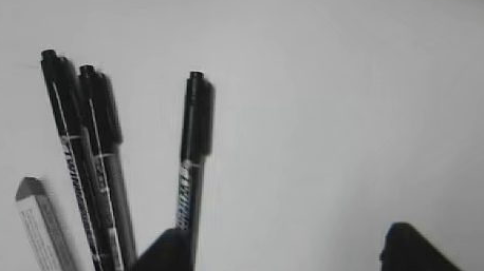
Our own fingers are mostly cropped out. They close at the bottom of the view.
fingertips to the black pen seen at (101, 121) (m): 0.17
